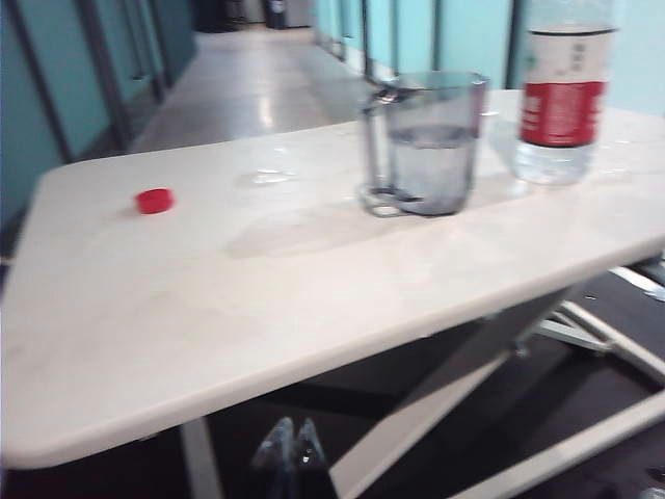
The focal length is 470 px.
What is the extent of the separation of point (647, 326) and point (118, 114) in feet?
11.53

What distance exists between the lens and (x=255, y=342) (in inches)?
10.46

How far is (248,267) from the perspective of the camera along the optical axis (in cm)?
33.8

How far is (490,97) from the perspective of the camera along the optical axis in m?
0.77

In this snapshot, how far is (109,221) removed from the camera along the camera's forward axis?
1.383ft

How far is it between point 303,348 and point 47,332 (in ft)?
0.52

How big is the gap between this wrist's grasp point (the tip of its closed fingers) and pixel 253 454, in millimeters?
521

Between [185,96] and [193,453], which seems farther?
[185,96]

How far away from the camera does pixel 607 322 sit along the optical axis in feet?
2.46

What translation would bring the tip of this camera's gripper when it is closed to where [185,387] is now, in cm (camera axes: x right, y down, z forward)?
(-6.9, 3.1, 14.4)

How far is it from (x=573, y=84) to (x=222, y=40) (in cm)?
698.9

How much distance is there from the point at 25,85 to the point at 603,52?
2.61 m

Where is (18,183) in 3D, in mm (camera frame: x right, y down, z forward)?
(-1398, -291, 2049)

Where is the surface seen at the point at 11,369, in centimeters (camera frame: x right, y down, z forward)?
(-18.0, 6.5, 25.8)

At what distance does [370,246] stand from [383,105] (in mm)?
105

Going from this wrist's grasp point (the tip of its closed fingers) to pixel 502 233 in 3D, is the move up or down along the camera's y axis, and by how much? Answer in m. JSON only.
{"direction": "up", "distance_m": 0.051}

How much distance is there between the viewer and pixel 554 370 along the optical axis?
2.165ft

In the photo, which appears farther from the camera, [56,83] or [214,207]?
[56,83]

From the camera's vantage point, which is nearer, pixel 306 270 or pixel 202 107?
pixel 306 270

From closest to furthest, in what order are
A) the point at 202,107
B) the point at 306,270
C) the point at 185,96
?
the point at 306,270 → the point at 202,107 → the point at 185,96

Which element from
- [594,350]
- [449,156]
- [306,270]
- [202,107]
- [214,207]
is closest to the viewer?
[306,270]

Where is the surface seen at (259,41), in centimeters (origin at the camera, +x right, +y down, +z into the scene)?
(-116.0, -296.3, 669.4)

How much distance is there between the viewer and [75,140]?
8.960 ft

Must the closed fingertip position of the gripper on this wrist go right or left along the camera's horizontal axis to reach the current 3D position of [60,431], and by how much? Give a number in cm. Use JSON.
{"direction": "left", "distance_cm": 12.1}

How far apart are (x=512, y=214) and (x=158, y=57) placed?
488.9cm

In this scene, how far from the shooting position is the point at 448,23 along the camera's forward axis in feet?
9.48

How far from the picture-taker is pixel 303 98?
14.093 ft
